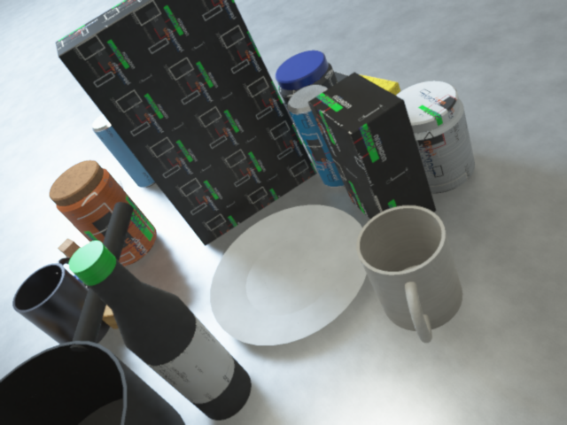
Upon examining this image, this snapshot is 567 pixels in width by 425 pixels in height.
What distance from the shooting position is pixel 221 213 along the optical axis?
0.692 meters

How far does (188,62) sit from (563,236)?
43.2 cm

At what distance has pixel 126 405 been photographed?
0.423 m

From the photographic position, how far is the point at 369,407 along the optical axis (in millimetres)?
461

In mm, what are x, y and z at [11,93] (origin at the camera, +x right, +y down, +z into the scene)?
(-855, -375, 1606)

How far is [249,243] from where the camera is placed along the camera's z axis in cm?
65.9

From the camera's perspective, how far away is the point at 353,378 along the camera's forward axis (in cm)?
48.7

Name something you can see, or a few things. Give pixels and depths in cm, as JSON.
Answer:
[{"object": "box", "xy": [372, 145], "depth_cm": 50.0}, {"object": "plate", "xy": [288, 275], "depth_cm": 60.5}, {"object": "jar", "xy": [440, 134], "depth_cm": 54.0}]

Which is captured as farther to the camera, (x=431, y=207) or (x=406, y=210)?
(x=431, y=207)

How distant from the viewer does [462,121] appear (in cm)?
55.1

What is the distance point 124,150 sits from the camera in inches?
32.42

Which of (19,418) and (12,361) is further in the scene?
(12,361)

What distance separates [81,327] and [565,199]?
0.512m

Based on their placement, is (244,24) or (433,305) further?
(244,24)

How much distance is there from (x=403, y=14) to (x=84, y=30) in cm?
61.5

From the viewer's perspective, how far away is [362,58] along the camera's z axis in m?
0.892

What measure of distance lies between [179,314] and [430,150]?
316 mm

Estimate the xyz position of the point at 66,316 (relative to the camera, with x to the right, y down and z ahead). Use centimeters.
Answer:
(-26.4, 12.7, 62.1)
